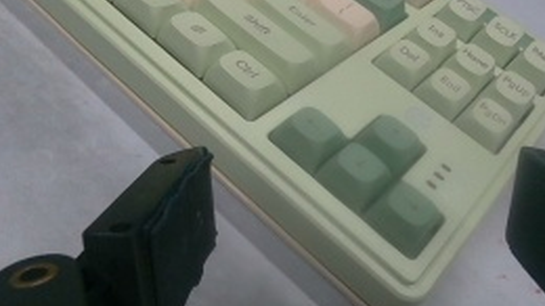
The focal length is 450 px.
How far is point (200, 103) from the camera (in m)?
0.142
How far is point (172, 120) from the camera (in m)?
0.149
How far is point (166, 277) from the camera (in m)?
0.073
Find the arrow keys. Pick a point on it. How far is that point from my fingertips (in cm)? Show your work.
Where the fingertips would meet: at (358, 178), depth ≈ 11.0 cm
Arrow keys: at (359, 168), depth ≈ 13.3 cm
Ahead = object depth − fingertip depth = 13.3 − 11.0 = 2.3 cm
Right of the fingertips ≈ 0.2 cm
Down from the fingertips ≈ -0.2 cm
Straight-line distance = √(ahead² + right² + down²) = √(2.3² + 0.2² + (-0.2)²) = 2.3 cm
